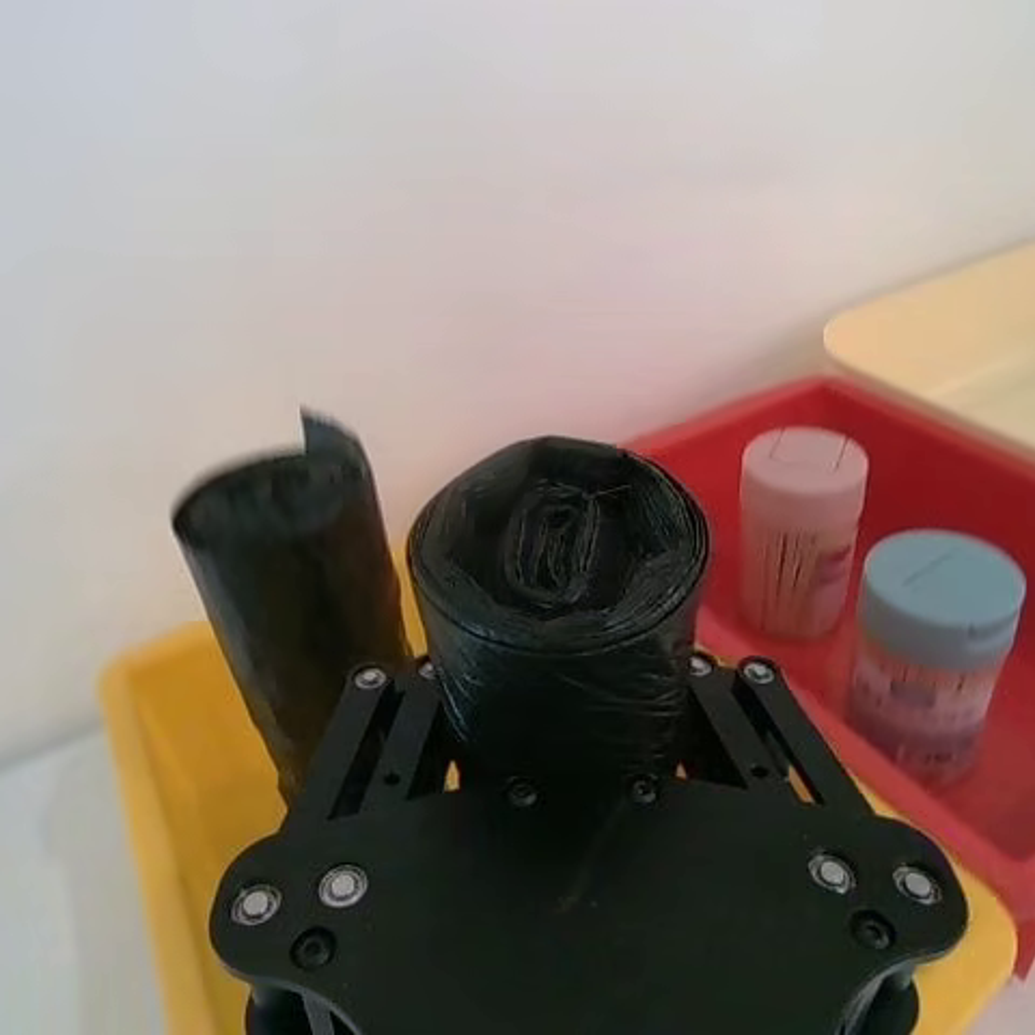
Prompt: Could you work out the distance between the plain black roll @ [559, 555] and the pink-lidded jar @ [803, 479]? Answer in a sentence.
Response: The direct distance between the plain black roll @ [559, 555] and the pink-lidded jar @ [803, 479] works out to 238 millimeters.

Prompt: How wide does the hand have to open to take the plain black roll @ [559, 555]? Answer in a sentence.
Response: The width of the plain black roll @ [559, 555] is 39 millimeters.

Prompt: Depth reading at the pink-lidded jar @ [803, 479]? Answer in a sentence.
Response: The pink-lidded jar @ [803, 479] is at a depth of 336 millimeters.

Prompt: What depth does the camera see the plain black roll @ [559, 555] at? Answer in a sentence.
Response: The distance from the camera to the plain black roll @ [559, 555] comes out to 121 millimeters.

